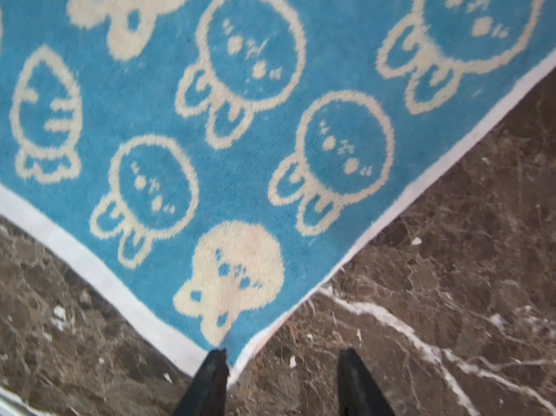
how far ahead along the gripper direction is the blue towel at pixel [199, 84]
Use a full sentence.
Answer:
The blue towel at pixel [199, 84] lies ahead of the gripper tips, along the gripper axis, by 9.3 cm.
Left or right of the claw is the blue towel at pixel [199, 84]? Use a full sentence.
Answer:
The side of the gripper that the blue towel at pixel [199, 84] is on is the left.
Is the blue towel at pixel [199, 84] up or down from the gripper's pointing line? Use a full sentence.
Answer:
In the gripper frame, pointing straight at the blue towel at pixel [199, 84] requires the gripper to move up.
